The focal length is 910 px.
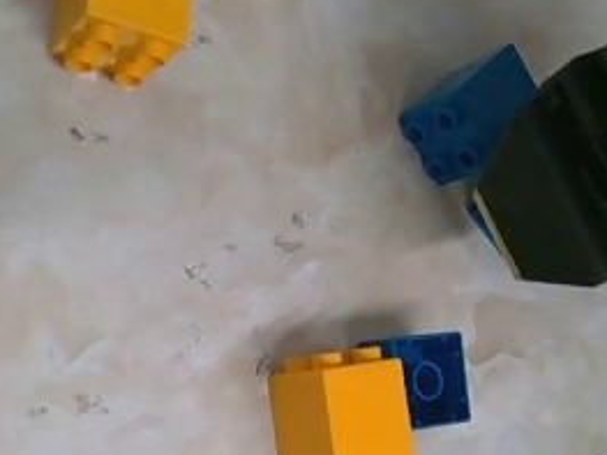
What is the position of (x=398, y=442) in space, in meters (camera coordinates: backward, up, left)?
(-0.284, -0.068, -0.030)

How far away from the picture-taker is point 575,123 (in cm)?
28.4

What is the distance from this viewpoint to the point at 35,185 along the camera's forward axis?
0.268 meters

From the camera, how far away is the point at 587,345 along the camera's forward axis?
1.286 feet

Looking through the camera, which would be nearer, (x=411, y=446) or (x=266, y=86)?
(x=411, y=446)

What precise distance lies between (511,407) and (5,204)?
21.0 cm

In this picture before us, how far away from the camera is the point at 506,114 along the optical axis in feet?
1.130

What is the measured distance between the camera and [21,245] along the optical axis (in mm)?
261

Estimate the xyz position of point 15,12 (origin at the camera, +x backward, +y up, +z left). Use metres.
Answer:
(-0.276, 0.064, 0.086)

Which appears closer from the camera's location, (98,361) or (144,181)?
(98,361)

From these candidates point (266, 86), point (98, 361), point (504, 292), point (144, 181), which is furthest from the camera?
point (504, 292)

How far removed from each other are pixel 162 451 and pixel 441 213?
149 mm

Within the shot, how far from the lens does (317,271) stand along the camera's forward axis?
0.319m

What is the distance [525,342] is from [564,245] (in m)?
0.091

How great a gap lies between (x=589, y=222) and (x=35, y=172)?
0.167 m

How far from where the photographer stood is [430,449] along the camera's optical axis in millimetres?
332

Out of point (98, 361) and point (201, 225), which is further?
point (201, 225)

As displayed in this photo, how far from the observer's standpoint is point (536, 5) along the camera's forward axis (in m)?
0.415

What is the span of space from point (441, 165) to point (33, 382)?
0.577 ft

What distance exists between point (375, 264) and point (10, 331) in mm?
137

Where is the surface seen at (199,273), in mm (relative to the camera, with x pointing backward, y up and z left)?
(-293, -15, 34)

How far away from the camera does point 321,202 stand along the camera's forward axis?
0.327 m

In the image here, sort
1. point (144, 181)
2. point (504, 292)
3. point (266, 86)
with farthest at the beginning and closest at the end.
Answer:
1. point (504, 292)
2. point (266, 86)
3. point (144, 181)
